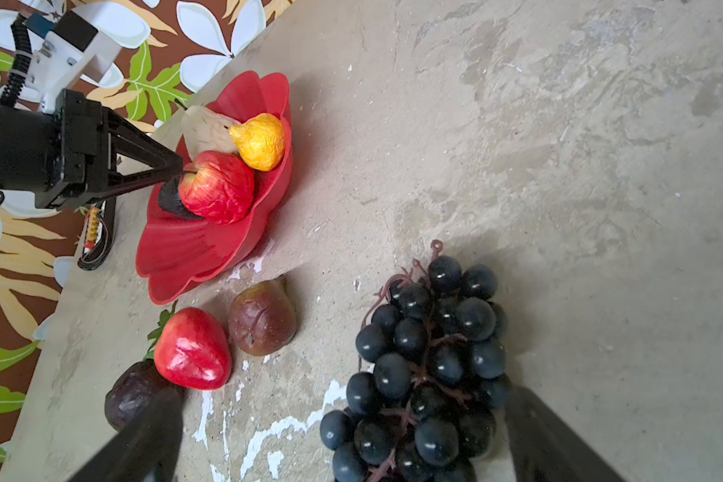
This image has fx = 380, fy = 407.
Q1. Would it be wrong to deny that the red apple @ <216, 188> is to the left of the dark round fruit @ <435, 432>, from the camera's perspective?
A1. yes

Q2. If the photo were rotated 90 degrees counterclockwise, would the dark round fruit @ <435, 432> appear above or below the red apple @ <216, 188>?
A2. above

Q3. Would the red apple @ <216, 188> lead if the red apple @ <216, 188> and the dark round fruit @ <435, 432> got reeled in toward the camera together?
A3. no

Q4. If a function returns true when its first argument is nearer the camera, does `check(the brown fruit @ <260, 312>, the dark round fruit @ <435, 432>)` return true?
A4. no

Q5. If the gripper must move toward the brown fruit @ <260, 312>, should it shift right or left in the camera image?
A5. left

